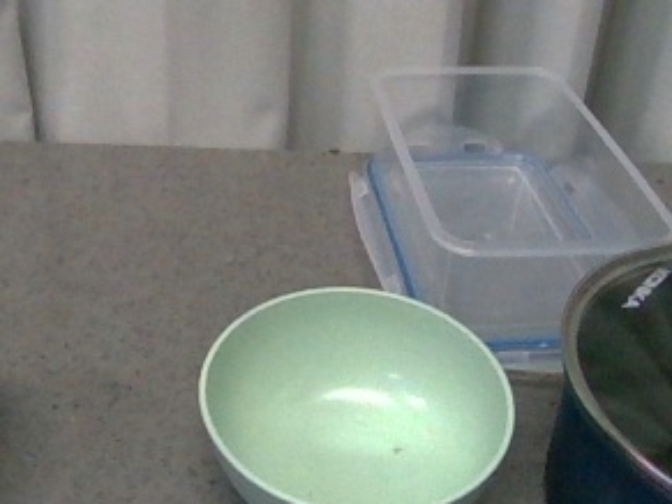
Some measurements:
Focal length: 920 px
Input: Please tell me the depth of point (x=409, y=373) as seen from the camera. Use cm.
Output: Maybe 45.5 centimeters.
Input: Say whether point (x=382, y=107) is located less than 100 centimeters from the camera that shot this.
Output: Yes
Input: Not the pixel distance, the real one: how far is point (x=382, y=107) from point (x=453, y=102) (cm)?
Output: approx 10.4 centimeters
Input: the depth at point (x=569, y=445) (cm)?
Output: Depth: 39.5 centimeters.
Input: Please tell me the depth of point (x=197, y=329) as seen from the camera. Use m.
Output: Somewhere near 0.510 meters.
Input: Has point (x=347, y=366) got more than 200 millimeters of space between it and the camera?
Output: Yes
